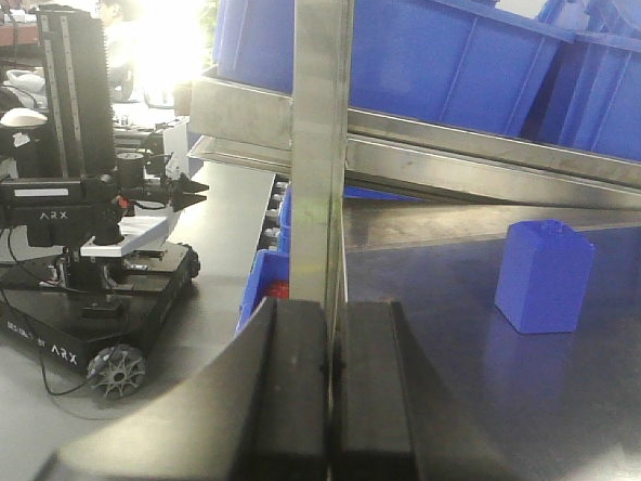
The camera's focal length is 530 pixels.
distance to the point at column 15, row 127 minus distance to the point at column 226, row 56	63.0 centimeters
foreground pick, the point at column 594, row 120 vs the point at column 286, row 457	the point at column 286, row 457
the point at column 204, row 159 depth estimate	66.7 centimeters
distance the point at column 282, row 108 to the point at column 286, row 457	59.8 centimeters
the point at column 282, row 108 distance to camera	64.0 centimeters
